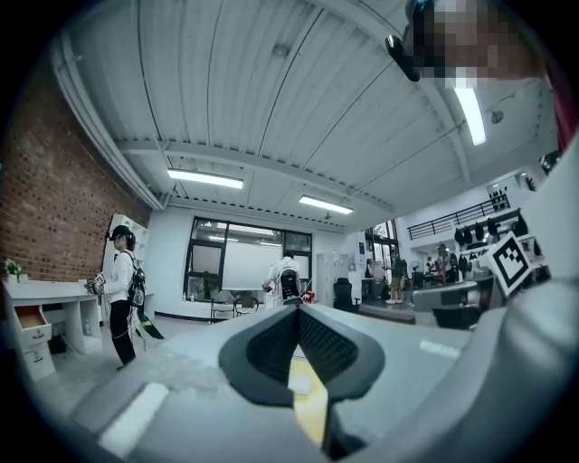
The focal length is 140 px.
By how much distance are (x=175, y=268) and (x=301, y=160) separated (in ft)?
11.626

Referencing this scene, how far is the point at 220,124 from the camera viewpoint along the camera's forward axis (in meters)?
1.262

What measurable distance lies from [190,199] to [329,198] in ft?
11.172

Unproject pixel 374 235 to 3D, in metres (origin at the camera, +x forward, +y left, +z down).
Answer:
(5.891, -3.735, -0.050)

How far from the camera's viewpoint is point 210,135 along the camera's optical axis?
1.388m

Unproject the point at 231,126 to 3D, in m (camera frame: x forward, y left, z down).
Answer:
(1.310, 0.759, -1.339)

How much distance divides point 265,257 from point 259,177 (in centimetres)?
220.2

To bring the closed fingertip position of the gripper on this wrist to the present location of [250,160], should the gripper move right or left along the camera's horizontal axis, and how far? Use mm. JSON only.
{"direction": "left", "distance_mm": 625}

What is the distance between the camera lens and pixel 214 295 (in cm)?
299.2

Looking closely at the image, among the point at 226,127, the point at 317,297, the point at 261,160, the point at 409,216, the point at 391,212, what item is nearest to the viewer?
the point at 226,127

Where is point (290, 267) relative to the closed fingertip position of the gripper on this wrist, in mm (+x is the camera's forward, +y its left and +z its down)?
(1913, 55, 406)

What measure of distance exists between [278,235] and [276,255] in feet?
1.950

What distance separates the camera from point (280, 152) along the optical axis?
177.0 centimetres

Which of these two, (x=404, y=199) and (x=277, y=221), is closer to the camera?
(x=404, y=199)

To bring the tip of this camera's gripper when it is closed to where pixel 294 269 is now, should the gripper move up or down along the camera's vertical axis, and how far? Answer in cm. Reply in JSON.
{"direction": "down", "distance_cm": 43.9}

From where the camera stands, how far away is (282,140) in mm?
1575

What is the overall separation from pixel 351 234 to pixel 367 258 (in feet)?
4.478

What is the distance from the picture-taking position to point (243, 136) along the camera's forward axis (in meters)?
1.472

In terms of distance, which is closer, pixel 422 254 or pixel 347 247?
pixel 347 247

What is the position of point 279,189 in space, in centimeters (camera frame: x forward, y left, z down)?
(267.9, 30.1, -95.5)

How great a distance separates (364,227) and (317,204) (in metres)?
2.613

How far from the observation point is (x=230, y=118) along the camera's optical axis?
3.997 ft

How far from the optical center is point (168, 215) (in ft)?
8.985

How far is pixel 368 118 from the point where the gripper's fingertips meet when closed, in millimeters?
1929

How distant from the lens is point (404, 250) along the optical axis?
669.9 centimetres

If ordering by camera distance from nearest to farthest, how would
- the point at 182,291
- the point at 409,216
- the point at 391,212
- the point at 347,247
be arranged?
the point at 182,291
the point at 391,212
the point at 347,247
the point at 409,216

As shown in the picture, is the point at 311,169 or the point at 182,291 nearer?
the point at 311,169
